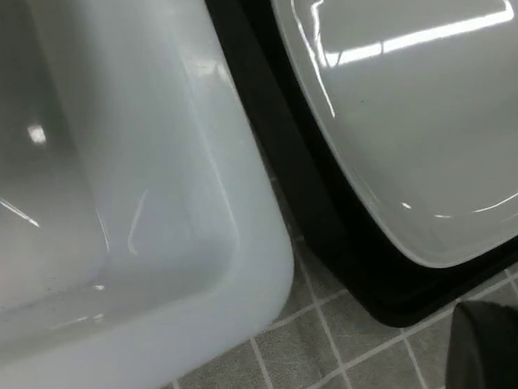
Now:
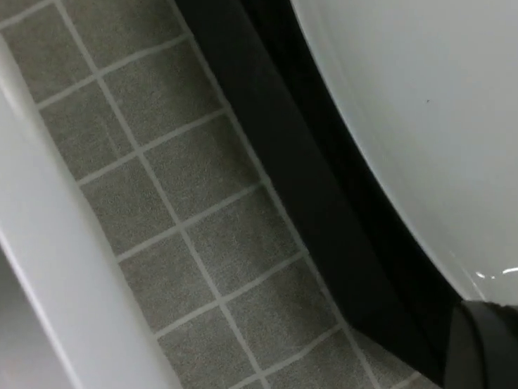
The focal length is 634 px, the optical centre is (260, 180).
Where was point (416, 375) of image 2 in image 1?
[346, 292]
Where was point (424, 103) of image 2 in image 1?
[364, 92]
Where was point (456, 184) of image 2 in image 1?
[383, 154]
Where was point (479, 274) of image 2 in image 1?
[397, 220]
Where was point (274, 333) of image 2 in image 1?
hidden
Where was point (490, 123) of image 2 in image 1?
[408, 117]
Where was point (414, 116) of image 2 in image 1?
[357, 100]
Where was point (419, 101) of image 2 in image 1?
[361, 90]
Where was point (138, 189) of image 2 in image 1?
hidden
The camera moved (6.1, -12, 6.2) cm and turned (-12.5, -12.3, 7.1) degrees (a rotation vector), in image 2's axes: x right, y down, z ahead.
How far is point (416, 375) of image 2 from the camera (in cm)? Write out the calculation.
Same point in image 1: (346, 292)
Lens distortion: small
Corrected for the turn = (346, 292) rotated by (12.5, 12.3, -7.1) degrees = (494, 134)
Parallax in y = 134 - 375 = -241 px
Pixels from centre = 134 - 180 = -46 px
Depth = (focal length * move down - pixels from centre * move ahead) / parallax = (634 * (-12) - (-46) * 6.2) / (-241) = (-7608 - (-285.2)) / (-241) = -7322.8 / (-241) = 30.4 cm
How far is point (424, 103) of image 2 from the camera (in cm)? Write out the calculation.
Same point in image 1: (364, 92)
Lens distortion: small
Corrected for the turn = (364, 92) rotated by (12.5, 12.3, -7.1) degrees = (500, -90)
Parallax in y = -90 - 103 = -193 px
Pixels from centre = -90 - 180 = -270 px
Depth = (focal length * move down - pixels from centre * move ahead) / parallax = (634 * (-12) - (-270) * 6.2) / (-193) = (-7608 - (-1674)) / (-193) = -5934 / (-193) = 30.7 cm
